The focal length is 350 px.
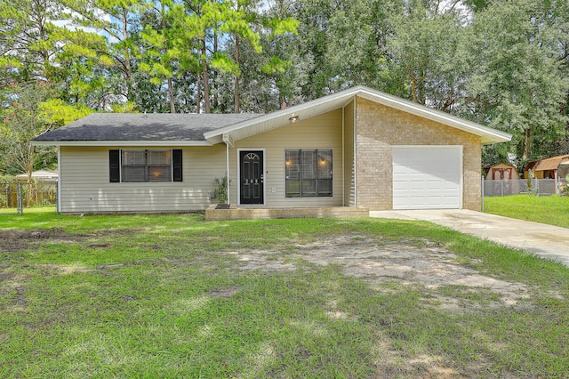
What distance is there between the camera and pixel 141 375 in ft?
6.45

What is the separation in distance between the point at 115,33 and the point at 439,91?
65.9 feet

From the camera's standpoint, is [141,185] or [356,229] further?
[141,185]

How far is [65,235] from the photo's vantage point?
22.4ft

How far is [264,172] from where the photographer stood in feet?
38.8

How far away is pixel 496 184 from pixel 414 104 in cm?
1110

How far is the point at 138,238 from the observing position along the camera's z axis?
637 centimetres

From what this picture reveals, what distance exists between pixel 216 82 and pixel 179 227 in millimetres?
15297

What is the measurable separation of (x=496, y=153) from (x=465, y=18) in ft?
31.8

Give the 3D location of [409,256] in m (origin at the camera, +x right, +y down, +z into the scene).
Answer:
(1.71, 0.92, 4.85)

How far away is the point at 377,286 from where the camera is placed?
11.6ft

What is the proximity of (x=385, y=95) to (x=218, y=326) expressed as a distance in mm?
8916

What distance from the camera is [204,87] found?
71.5 feet

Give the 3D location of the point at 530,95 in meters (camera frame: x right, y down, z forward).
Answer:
(14.11, -5.38, 20.31)

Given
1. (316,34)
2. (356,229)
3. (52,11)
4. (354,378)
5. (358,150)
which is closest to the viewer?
(354,378)

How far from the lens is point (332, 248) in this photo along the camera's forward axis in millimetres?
5453

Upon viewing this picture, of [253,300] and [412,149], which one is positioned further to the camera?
[412,149]

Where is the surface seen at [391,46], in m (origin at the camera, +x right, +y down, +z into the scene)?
(6.57, -8.76, 21.72)

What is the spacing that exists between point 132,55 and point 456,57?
1845cm

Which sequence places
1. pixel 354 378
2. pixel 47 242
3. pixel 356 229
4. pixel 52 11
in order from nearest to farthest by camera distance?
pixel 354 378, pixel 47 242, pixel 356 229, pixel 52 11

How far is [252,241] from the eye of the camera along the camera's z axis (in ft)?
19.7

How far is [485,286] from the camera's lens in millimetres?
3500

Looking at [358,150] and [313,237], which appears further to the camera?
[358,150]
